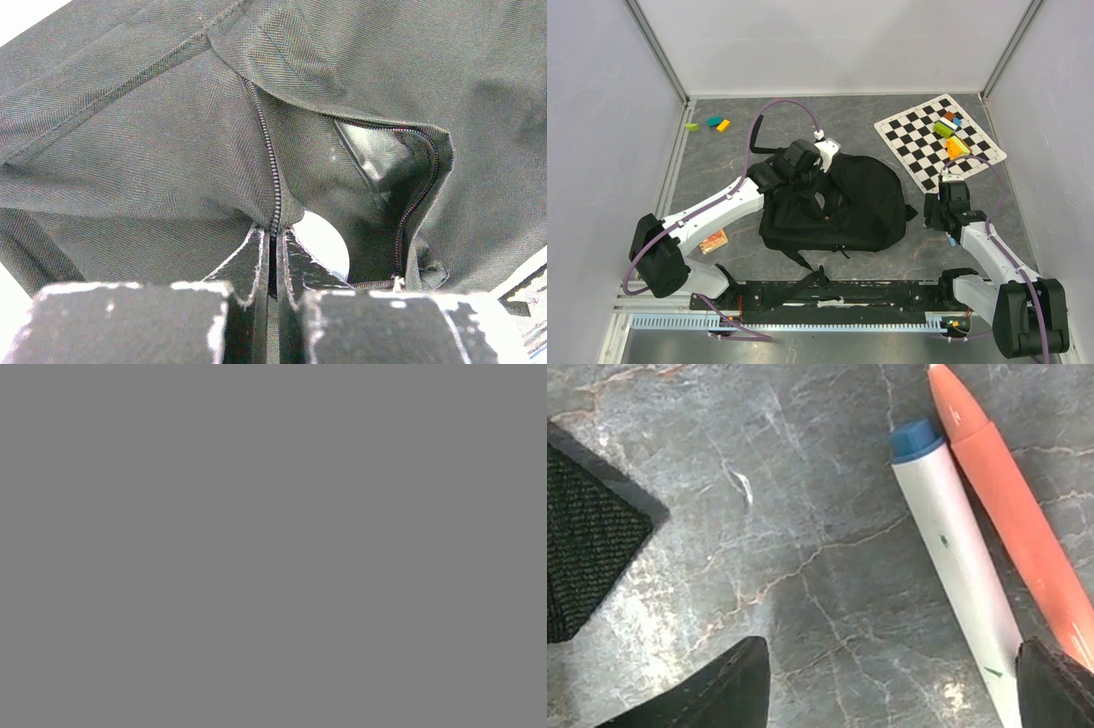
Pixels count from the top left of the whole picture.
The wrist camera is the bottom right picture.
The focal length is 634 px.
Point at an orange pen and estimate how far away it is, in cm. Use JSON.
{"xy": [1014, 509], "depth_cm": 14.7}
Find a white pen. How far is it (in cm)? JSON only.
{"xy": [957, 551], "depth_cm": 14.9}
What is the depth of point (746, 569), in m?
0.155
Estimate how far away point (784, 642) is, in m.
0.162
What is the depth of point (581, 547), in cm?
14.7
